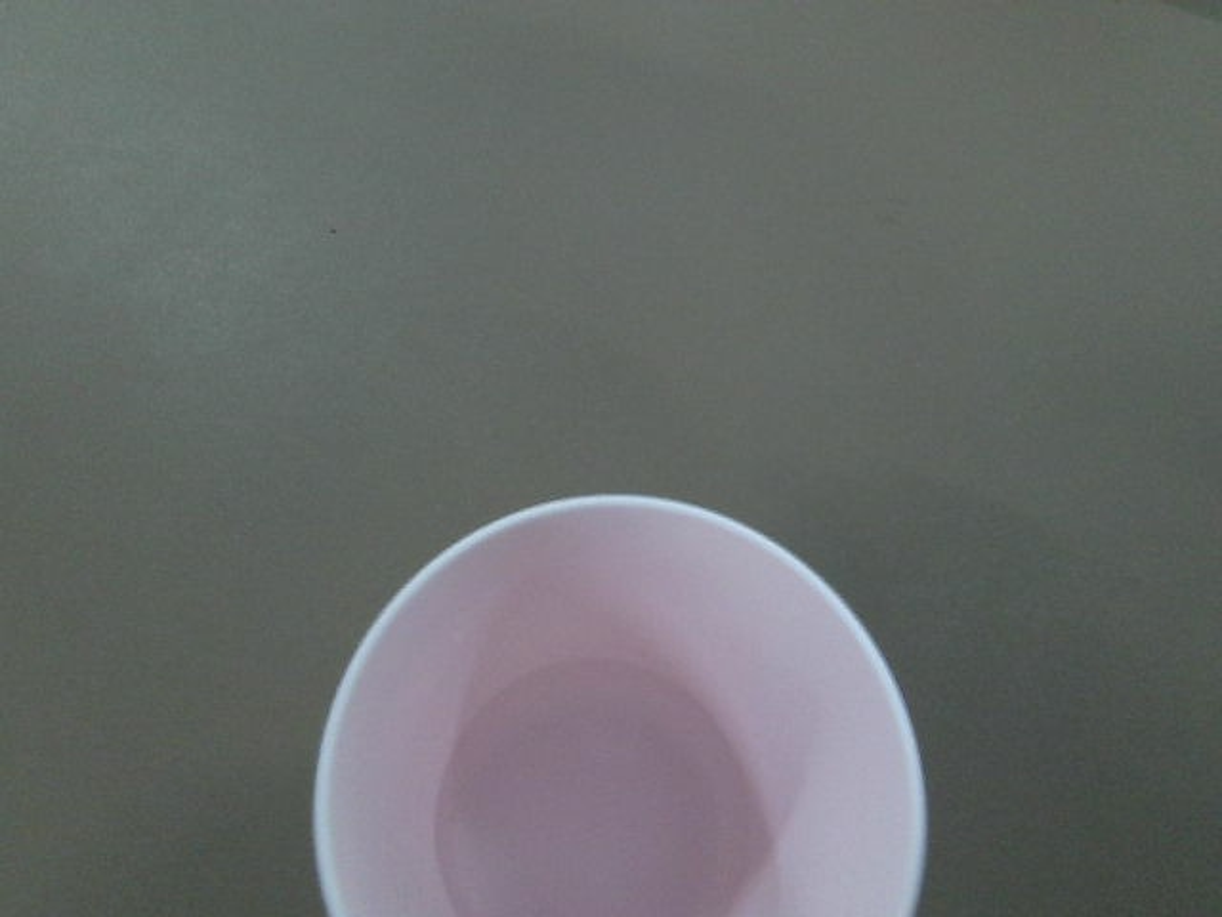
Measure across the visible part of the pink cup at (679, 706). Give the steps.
Physical size ≈ 7.4 cm
Endpoints: (333, 706), (904, 706)
Size in the image = 904 − 333 = 571 px
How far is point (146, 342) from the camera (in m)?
0.227
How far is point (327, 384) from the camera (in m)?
0.226
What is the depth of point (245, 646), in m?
0.195
